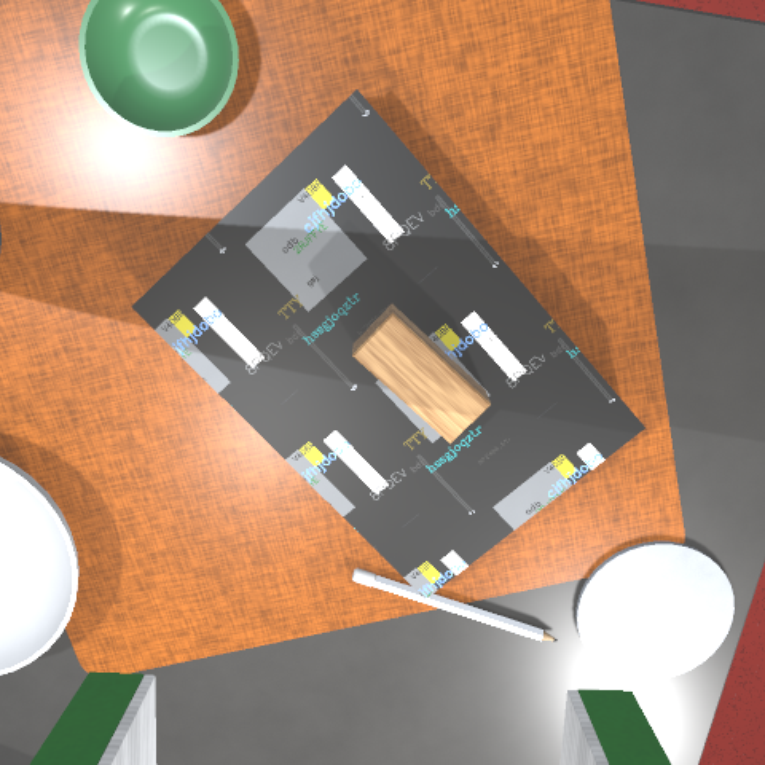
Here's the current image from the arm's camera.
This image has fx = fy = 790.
Q: How far is the bowl at pixel 160,62 from the fingertips, broken down into sideways, up-down and forward-back?
(A) right: 11.3 centimetres, up: 15.3 centimetres, forward: 34.2 centimetres
(B) right: 11.3 centimetres, down: 15.3 centimetres, forward: 34.2 centimetres
(C) left: 11.3 centimetres, down: 15.3 centimetres, forward: 34.2 centimetres
(D) left: 11.3 centimetres, up: 15.3 centimetres, forward: 34.2 centimetres
A: (D) left: 11.3 centimetres, up: 15.3 centimetres, forward: 34.2 centimetres
Q: how far to strafe and how far to raise or lower to aim at the book at pixel 325,289
(A) right: 2.6 centimetres, up: 3.6 centimetres
(B) right: 2.6 centimetres, down: 3.6 centimetres
(C) left: 2.6 centimetres, down: 3.6 centimetres
(D) left: 2.6 centimetres, up: 3.6 centimetres
A: (D) left: 2.6 centimetres, up: 3.6 centimetres
Q: Can you see if the pencil at pixel 450,606 is left of the fingertips?
(A) Yes
(B) No
A: (B) No
Q: please estimate depth for the book at pixel 325,289
(A) 62.9 centimetres
(B) 41.7 centimetres
A: (B) 41.7 centimetres
Q: Along the gripper's forward direction, how far do the fingertips have left to the pencil at pixel 450,606?
(A) 76.4 centimetres
(B) 17.8 centimetres
(C) 36.9 centimetres
(D) 8.6 centimetres
A: (C) 36.9 centimetres
Q: Report point 139,177's offset above or below the gripper's aim line in the gripper frame.
(A) up: 9.5 centimetres
(B) down: 9.5 centimetres
A: (A) up: 9.5 centimetres
